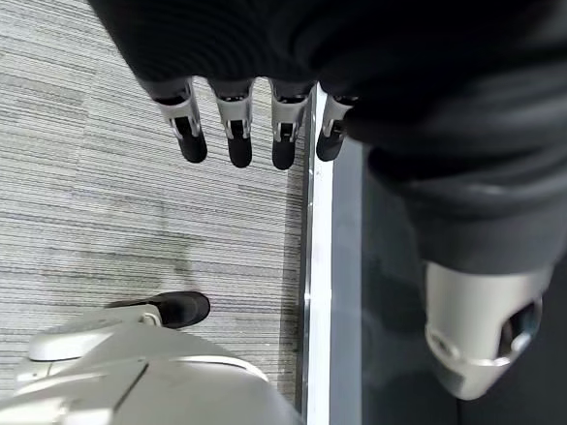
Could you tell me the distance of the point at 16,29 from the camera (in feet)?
1.89

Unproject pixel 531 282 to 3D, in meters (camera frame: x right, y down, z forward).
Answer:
(0.054, 0.015, 0.065)

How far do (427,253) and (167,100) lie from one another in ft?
0.34

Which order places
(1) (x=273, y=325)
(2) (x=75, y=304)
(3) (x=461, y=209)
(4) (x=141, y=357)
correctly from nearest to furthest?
(3) (x=461, y=209), (4) (x=141, y=357), (2) (x=75, y=304), (1) (x=273, y=325)

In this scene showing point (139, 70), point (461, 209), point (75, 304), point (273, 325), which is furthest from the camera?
point (273, 325)

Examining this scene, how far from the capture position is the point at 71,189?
22.23 inches

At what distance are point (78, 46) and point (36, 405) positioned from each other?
73.0 centimetres

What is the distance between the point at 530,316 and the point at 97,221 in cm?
64.1

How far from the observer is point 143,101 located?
2.101ft

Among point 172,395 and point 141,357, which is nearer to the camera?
point 172,395

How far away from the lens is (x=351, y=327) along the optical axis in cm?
53.4

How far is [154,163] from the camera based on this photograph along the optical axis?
24.57 inches

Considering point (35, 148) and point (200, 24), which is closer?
point (200, 24)

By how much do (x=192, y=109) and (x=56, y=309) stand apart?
55.8 cm

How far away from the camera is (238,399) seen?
0.307ft

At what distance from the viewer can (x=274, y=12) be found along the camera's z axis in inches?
2.17

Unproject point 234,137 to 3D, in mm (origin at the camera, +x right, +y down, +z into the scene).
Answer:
(-29, -43, 177)

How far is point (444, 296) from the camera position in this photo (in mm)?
76

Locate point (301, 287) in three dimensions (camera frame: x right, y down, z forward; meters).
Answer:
(0.035, 0.143, 0.569)

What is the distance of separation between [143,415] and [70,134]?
653 millimetres

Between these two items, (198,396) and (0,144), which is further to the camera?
(0,144)

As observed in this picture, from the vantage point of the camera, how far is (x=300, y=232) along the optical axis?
703mm

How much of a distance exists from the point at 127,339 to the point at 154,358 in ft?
0.26
